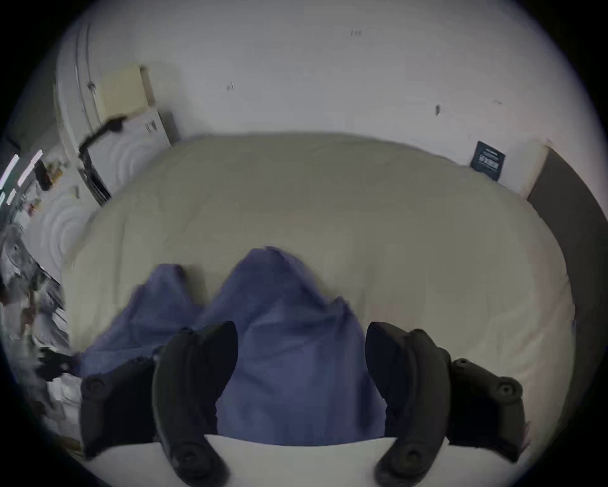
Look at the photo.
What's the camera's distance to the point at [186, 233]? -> 32.1 cm
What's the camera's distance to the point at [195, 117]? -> 84.7 cm
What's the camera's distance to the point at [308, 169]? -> 43.2 cm
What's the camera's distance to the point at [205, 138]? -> 80.4 cm
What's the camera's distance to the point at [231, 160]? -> 52.5 cm
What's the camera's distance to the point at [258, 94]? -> 65.9 cm
